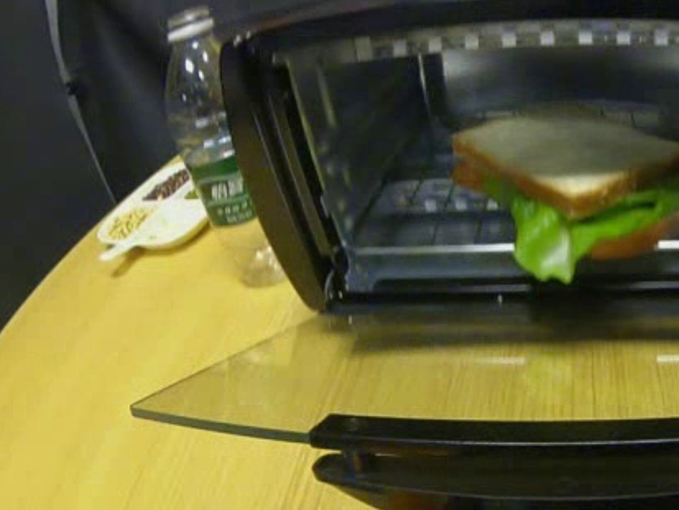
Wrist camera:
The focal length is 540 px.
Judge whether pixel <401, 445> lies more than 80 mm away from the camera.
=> Yes.
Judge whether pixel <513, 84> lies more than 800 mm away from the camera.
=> No.
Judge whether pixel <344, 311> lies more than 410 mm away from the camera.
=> No.
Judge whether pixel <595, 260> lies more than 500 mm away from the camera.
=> No.
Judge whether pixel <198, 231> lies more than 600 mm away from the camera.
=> No.
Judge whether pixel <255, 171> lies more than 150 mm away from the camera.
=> Yes.
